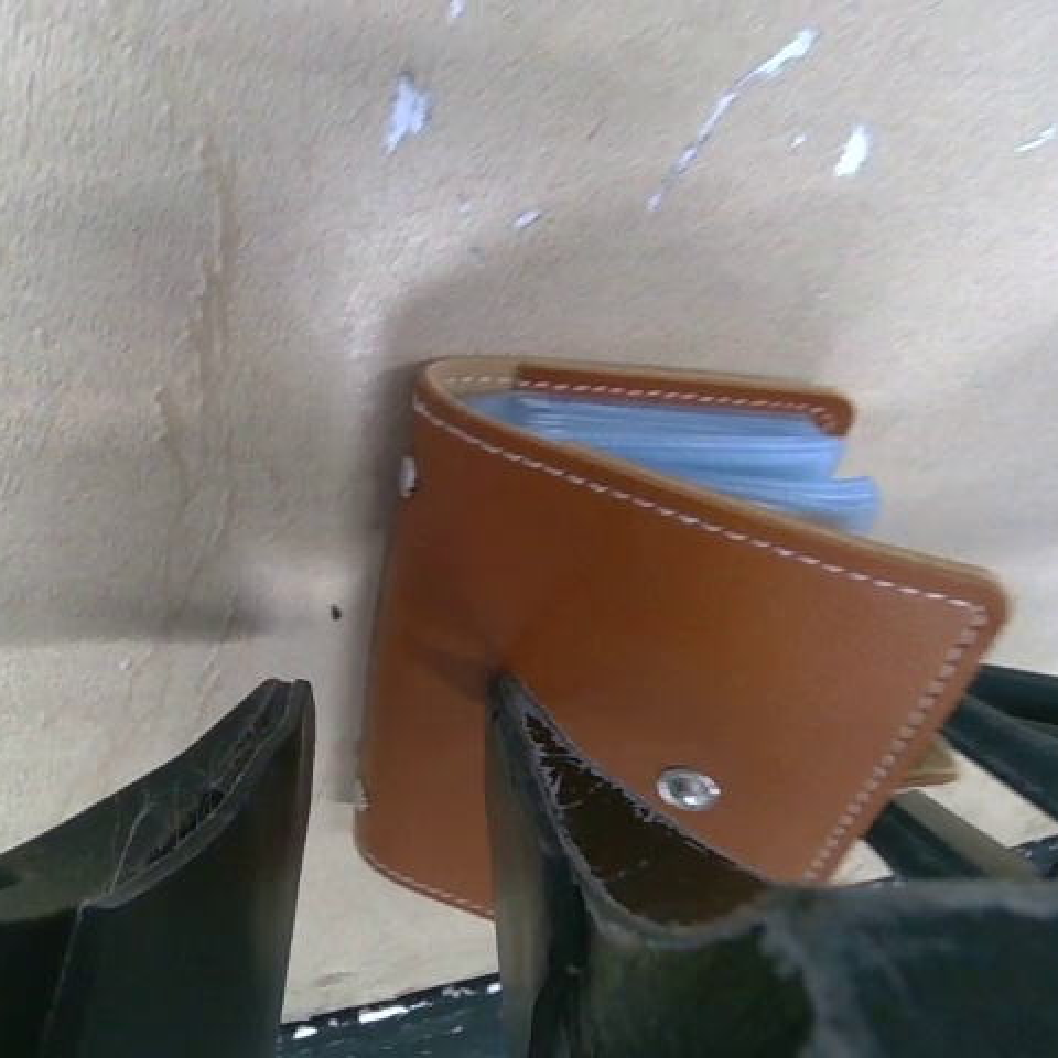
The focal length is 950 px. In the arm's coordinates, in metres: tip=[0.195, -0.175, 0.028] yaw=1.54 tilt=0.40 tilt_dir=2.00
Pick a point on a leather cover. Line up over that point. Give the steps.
Leather cover: pixel (746, 649)
Spot straight below the gripper: (381, 664)
Offset right in the picture ≈ 0.041 m
Offset up in the picture ≈ 0.021 m
Picture right, in the arm's axes = (cos(yaw), sin(yaw)) = (cos(1.54), sin(1.54)) = (0.031, 1.000)
Picture up, in the arm's axes = (-sin(yaw), cos(yaw)) = (-1.000, 0.031)
Move = offset right × picture right + offset up × picture up = 0.041 × (0.031, 1.000) + 0.021 × (-1.000, 0.031) = (-0.020, 0.042) m
New position = tip + move = (0.195, -0.175) + (-0.020, 0.042) = (0.175, -0.133) m
Distance to move = √((-0.020)² + 0.042²) = 0.047 m
Lined up before moving (within 0.02 m)? 0.047 ≥ 0.02, so no
